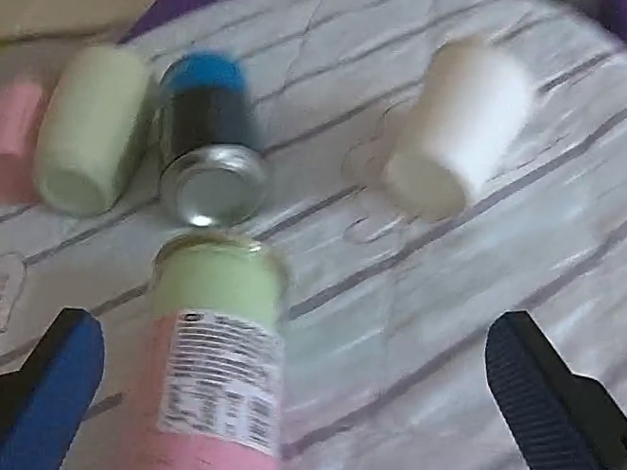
the white paper cup near x=473, y=105 length estimate - 11 centimetres
width (the white paper cup near x=473, y=105) - 6 centimetres
lens-to-white paper cup near x=473, y=105 distance - 31 centimetres
